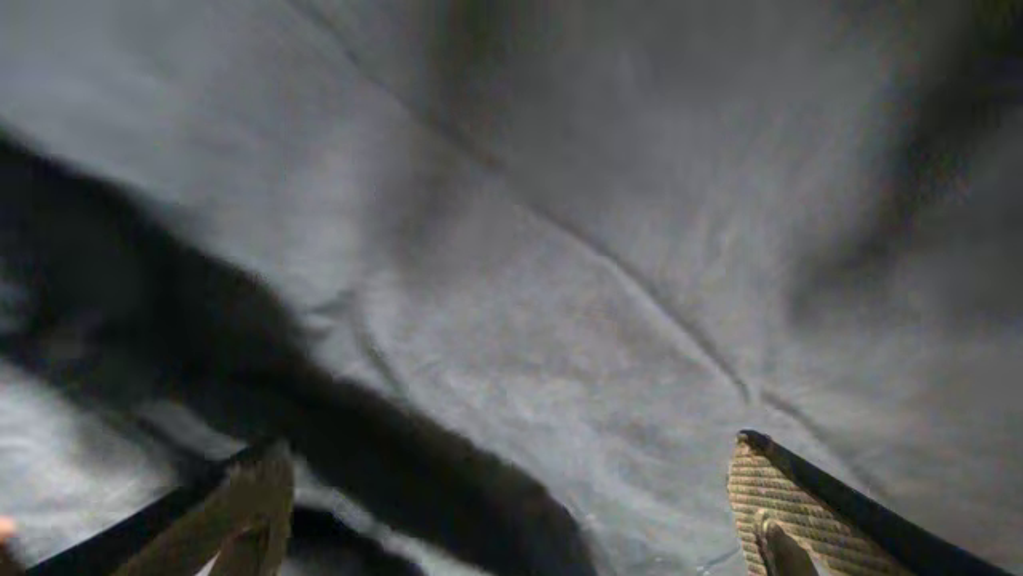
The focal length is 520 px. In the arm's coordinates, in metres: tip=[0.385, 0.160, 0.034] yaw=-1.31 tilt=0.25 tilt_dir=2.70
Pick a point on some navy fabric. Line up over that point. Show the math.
Navy fabric: at (606, 240)
Where the gripper would land: (536, 318)
Gap right in the picture ≈ 0.014 m
Gap up in the picture ≈ 0.025 m
Picture right, in the arm's axes = (cos(yaw), sin(yaw)) = (cos(-1.31), sin(-1.31)) = (0.258, -0.966)
Picture up, in the arm's axes = (-sin(yaw), cos(yaw)) = (0.966, 0.258)
Move = gap right · picture right + gap up · picture up = 0.014 · (0.258, -0.966) + 0.025 · (0.966, 0.258) = (0.028, -0.007) m
Target = tip + move = (0.385, 0.160) + (0.028, -0.007) = (0.413, 0.153) m
Length of the move = √(0.028² + (-0.007)²) = 0.029 m
Already lined up (within 0.02 m)? 0.029 ≥ 0.02, so no
